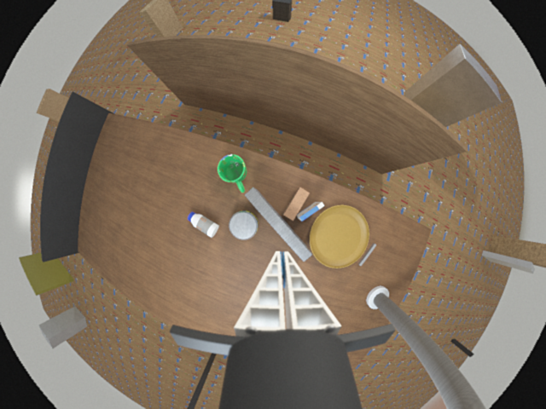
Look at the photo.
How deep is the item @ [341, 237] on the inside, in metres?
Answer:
0.017
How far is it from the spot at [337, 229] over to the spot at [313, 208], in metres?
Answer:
0.146
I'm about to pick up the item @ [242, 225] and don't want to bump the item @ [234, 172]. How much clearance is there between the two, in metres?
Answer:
0.053
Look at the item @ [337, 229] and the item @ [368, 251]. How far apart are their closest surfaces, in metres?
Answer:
0.020
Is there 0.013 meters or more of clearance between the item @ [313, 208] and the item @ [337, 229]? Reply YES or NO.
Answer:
YES
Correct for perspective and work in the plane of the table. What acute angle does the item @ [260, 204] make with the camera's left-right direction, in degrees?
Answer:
49
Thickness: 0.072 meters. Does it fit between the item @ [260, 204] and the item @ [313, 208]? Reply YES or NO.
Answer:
NO
